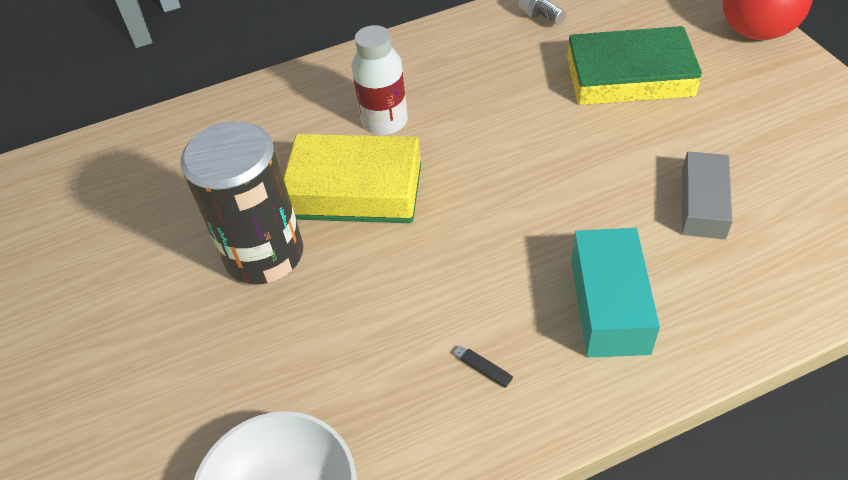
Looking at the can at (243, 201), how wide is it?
My estimate is 6.4 cm.
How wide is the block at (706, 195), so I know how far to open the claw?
roughly 3.7 cm
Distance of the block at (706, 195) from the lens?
62.6 cm.
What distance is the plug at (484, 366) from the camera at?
Around 56.5 cm.
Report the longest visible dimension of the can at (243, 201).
It comes to about 13.2 cm.
